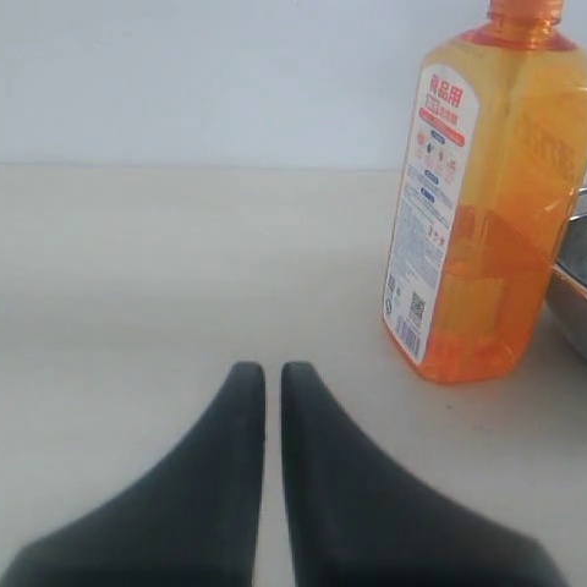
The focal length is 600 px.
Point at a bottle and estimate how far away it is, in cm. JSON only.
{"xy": [511, 100], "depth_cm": 30.2}
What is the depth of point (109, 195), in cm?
60.2
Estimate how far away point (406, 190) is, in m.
0.39
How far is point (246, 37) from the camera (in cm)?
60.6
